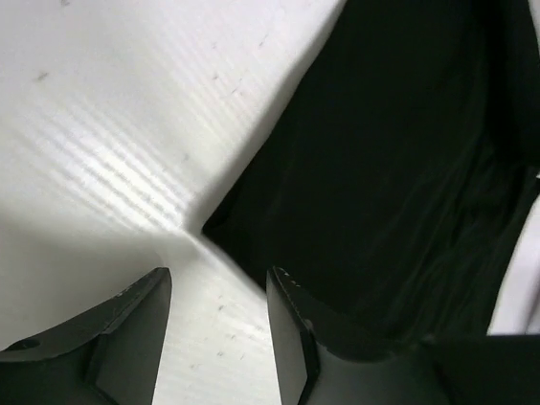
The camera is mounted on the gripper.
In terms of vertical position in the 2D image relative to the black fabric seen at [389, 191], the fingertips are further down.
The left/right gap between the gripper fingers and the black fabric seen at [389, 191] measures 11.3 centimetres to the right.
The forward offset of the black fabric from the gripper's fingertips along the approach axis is 9.9 centimetres.
